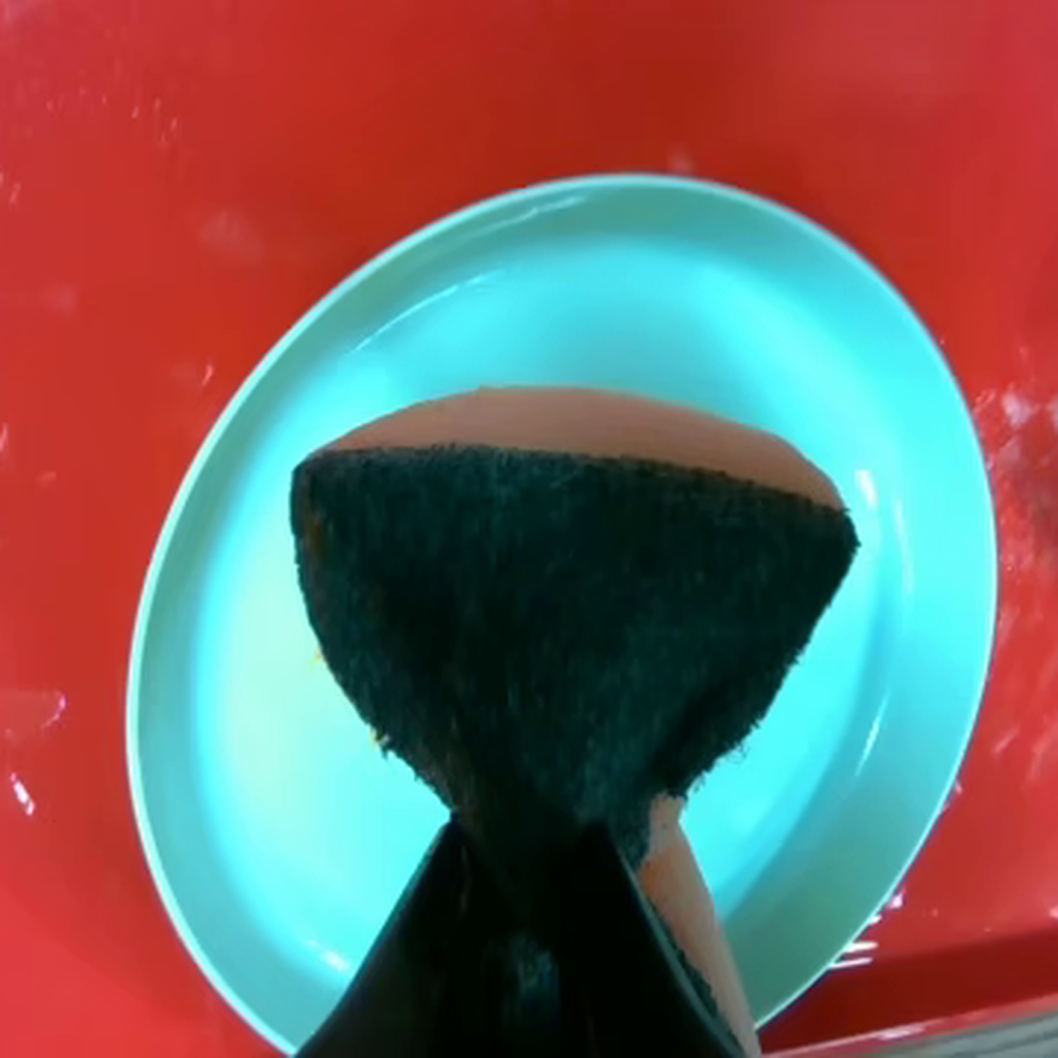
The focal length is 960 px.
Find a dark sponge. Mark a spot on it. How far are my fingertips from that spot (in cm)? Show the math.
Where the fingertips would meet: at (519, 870), depth ≈ 9.5 cm
Dark sponge: at (568, 601), depth ≈ 7.8 cm
Forward = object depth - fingertip depth = 7.8 - 9.5 = -1.7 cm
Right of the fingertips ≈ 0.4 cm
Down from the fingertips ≈ -2.8 cm
Total distance = sqrt(forward^2 + right^2 + down^2) = sqrt((-1.7)^2 + 0.4^2 + (-2.8)^2) = 3.3 cm
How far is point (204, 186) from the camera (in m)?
0.157
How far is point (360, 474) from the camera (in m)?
0.078
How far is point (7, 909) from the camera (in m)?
0.166
